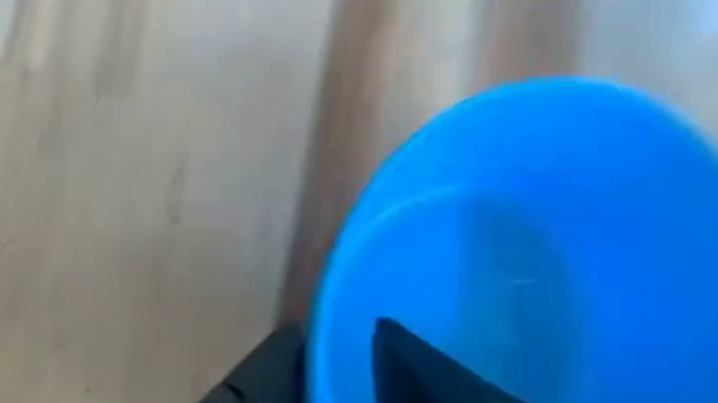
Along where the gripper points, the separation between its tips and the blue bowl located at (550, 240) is 0.9 in.
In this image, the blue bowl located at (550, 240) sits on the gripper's right.
